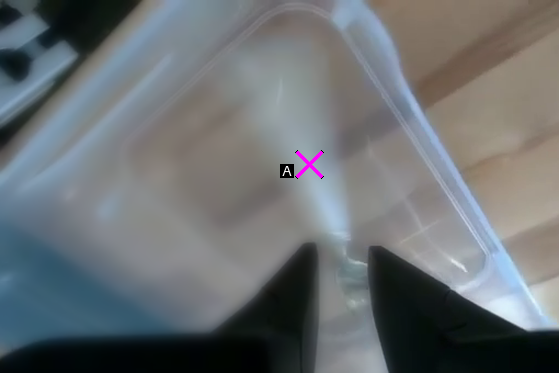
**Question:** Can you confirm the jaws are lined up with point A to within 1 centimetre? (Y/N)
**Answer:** N

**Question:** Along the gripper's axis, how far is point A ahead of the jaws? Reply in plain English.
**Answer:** 5.2 centimetres or so.

